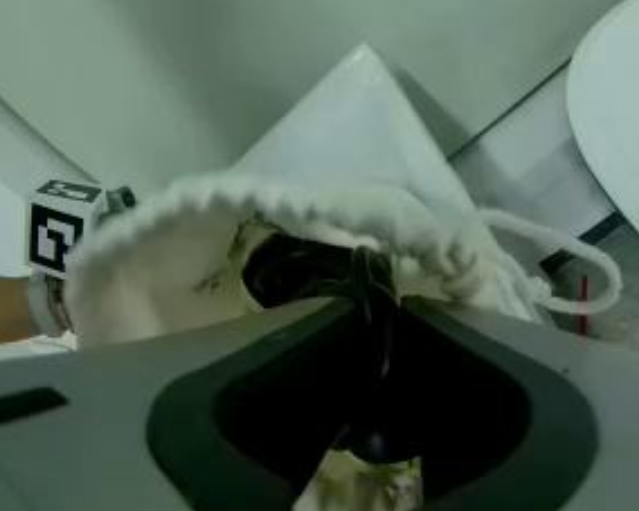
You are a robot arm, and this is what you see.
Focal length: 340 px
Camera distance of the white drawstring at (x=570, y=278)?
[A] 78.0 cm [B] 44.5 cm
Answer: A
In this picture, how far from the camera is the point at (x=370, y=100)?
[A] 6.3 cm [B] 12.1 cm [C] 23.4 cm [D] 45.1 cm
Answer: D
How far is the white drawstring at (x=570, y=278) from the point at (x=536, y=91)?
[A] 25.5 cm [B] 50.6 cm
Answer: B
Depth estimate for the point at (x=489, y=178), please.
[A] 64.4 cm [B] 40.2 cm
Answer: A
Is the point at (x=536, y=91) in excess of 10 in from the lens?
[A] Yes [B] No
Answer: A
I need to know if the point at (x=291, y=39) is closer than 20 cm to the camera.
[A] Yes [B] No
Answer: B
